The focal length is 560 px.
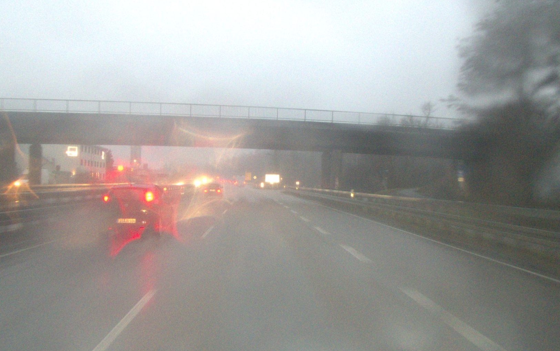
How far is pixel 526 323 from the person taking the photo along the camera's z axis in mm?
6451

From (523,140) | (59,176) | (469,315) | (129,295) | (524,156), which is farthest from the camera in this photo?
(59,176)

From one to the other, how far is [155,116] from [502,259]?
122 ft

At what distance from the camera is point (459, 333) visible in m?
5.94

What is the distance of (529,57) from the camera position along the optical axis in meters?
23.5

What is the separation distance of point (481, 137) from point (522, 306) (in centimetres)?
4382

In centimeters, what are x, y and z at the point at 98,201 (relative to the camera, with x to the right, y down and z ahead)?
(-434, 59, 1327)

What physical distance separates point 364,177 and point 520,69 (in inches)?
512

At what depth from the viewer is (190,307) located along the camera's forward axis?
6.60 m

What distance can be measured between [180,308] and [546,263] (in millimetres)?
8719

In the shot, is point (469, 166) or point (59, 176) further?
point (59, 176)

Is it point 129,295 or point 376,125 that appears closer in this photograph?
point 129,295

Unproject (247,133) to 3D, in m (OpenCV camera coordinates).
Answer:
(-2.86, -3.56, 49.55)

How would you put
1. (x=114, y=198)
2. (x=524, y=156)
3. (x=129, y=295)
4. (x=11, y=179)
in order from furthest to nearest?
(x=11, y=179), (x=524, y=156), (x=114, y=198), (x=129, y=295)

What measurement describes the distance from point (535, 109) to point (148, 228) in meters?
16.7

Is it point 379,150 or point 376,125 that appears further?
point 379,150

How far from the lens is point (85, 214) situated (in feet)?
43.2

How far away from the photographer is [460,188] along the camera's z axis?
4897 cm

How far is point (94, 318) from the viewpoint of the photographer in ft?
20.5

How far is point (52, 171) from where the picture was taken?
58.2 metres

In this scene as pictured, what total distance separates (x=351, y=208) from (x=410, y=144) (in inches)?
766

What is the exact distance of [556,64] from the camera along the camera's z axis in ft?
76.1

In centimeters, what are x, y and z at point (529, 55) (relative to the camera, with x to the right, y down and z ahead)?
(1035, -473, 2336)
